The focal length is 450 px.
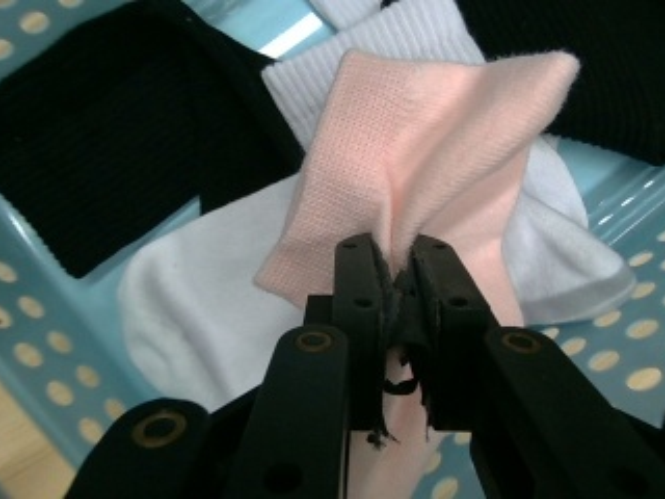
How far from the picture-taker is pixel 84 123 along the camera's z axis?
16.9 centimetres

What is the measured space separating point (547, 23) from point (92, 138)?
168mm

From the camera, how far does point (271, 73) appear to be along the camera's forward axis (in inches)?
6.26

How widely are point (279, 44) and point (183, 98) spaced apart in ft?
0.140

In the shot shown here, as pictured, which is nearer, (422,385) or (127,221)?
(422,385)

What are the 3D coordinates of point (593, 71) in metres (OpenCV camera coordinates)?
(0.091, -0.062, 0.153)

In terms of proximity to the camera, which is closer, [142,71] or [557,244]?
[557,244]

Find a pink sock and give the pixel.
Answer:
(431, 156)

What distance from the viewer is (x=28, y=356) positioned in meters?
0.140

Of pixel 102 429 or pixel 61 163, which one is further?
pixel 61 163

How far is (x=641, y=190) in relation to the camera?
0.180 metres

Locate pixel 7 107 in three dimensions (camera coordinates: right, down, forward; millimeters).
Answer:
(-115, -51, 164)

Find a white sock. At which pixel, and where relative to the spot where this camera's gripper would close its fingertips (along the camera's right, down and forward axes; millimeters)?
(192, 312), offset (-66, 16, 55)

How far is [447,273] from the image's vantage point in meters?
0.089

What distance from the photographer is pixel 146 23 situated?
6.36 inches

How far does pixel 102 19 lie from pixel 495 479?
0.185 metres

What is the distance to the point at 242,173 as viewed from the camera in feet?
0.541

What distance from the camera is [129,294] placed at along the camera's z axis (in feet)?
0.544

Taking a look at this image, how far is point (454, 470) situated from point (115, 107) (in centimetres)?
17.0
